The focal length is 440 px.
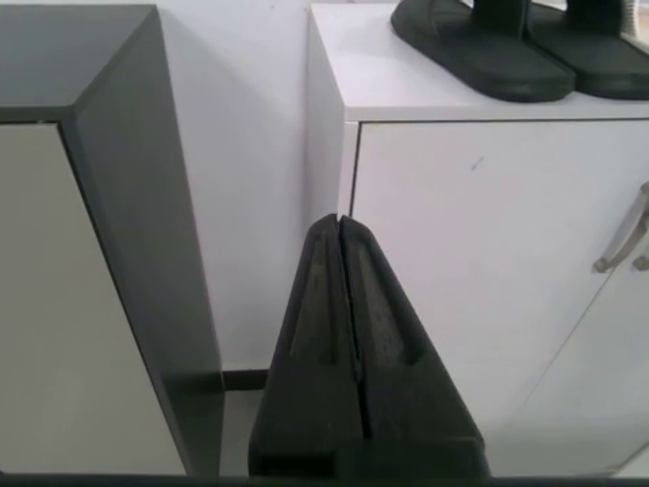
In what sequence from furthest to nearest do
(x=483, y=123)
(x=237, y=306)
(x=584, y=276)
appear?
1. (x=237, y=306)
2. (x=584, y=276)
3. (x=483, y=123)

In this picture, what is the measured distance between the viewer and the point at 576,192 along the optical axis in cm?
23.8

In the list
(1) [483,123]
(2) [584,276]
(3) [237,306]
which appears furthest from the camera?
(3) [237,306]

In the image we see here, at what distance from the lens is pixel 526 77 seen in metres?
0.193

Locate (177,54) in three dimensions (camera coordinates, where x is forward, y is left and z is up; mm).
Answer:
(380, 128, 164)

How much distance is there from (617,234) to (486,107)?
133 mm

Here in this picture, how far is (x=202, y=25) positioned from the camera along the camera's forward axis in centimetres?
36.7

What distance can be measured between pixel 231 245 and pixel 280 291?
10.4 centimetres

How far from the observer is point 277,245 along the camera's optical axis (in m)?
0.545

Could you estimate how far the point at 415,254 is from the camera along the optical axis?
26.6 centimetres

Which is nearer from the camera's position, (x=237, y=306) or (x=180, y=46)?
(x=180, y=46)

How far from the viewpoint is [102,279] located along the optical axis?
26.5 cm

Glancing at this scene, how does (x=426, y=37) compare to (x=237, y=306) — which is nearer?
(x=426, y=37)

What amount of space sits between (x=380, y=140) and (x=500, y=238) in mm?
105

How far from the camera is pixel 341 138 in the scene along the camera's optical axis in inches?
8.19

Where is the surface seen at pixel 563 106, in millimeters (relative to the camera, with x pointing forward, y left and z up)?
(199, -104, 60)

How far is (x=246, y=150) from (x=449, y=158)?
0.281m

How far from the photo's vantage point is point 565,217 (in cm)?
25.1

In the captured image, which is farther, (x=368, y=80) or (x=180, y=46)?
(x=180, y=46)

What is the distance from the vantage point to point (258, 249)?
545mm

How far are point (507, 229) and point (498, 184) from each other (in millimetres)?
37

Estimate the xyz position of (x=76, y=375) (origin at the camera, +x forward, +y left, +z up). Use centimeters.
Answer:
(33.5, 19.5, -10.3)

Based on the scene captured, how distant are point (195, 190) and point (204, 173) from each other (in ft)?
0.078
